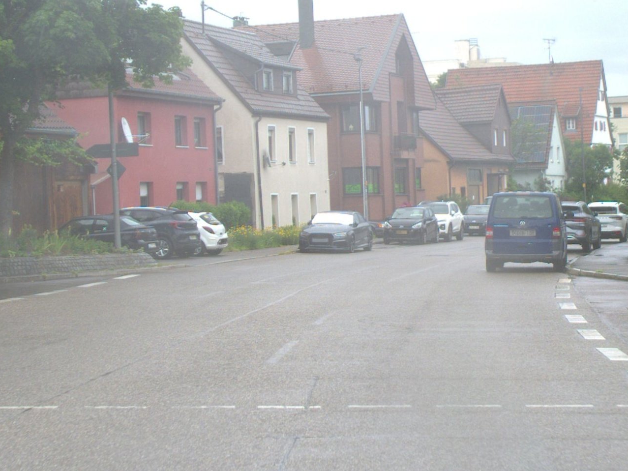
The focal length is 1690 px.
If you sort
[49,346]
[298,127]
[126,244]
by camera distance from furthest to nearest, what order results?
[298,127]
[126,244]
[49,346]

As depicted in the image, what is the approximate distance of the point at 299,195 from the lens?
2759 inches

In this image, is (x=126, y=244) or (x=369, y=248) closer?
(x=126, y=244)

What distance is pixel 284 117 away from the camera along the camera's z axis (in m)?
68.6

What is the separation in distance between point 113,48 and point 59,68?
7.71 ft

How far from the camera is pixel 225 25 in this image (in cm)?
7130

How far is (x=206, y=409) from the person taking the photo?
13249 millimetres

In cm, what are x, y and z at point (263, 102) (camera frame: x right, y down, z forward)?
(-199, -525, 6681)

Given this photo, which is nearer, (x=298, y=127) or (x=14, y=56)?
(x=14, y=56)

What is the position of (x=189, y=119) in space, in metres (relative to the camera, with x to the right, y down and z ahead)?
(-4.45, -4.11, 60.12)

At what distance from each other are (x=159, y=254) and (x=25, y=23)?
291 inches

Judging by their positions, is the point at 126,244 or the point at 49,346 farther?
the point at 126,244

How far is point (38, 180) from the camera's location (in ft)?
165

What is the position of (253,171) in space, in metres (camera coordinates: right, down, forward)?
(-2.40, -2.55, 67.06)

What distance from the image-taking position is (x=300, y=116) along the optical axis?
70.3 metres

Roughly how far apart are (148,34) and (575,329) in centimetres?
1987

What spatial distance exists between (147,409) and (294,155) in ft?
185

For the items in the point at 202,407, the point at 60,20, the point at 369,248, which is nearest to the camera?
the point at 202,407

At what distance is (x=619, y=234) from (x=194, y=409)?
53373 mm

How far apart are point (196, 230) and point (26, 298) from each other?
2039cm

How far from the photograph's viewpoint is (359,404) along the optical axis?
13.7 metres

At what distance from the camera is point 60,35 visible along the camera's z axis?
1460 inches

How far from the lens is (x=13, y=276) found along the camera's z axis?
119 ft
